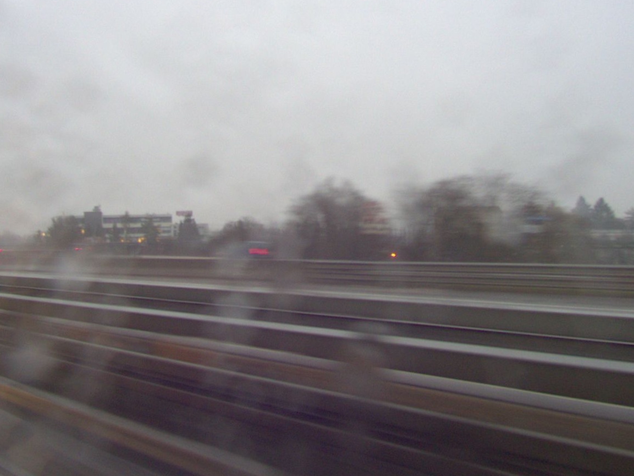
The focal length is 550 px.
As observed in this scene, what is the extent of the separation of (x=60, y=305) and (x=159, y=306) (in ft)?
8.58

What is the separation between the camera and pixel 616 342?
3.59m

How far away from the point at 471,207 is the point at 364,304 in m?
34.0

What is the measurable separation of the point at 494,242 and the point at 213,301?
37.4 m

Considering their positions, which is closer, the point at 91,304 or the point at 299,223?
the point at 91,304

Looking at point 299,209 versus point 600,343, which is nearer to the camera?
point 600,343

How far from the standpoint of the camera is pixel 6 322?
9.17 m

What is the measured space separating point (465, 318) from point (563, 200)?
3031 centimetres

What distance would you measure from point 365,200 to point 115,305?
544 inches

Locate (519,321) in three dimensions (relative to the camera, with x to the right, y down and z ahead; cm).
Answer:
(133, 54, 375)

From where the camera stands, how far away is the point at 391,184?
1992 centimetres

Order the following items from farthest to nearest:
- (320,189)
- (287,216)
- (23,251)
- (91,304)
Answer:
(287,216) → (320,189) → (23,251) → (91,304)

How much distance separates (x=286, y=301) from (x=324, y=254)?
38.5 metres

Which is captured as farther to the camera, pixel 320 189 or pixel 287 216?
pixel 287 216

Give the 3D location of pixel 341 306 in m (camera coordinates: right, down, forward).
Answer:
(0.20, 0.55, 4.56)

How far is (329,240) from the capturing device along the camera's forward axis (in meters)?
41.5

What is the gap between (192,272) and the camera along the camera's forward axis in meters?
24.2

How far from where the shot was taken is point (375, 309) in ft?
14.5

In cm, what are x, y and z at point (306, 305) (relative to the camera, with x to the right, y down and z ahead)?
(-10, 57, 479)

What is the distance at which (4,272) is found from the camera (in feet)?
27.8

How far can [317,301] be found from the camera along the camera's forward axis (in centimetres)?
475

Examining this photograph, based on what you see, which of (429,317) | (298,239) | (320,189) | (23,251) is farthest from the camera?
(320,189)

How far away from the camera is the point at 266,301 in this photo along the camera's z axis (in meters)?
5.04
